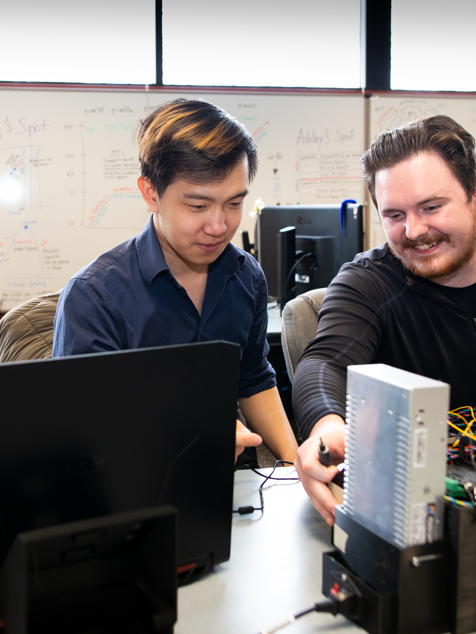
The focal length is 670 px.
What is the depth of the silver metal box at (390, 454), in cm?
72.7
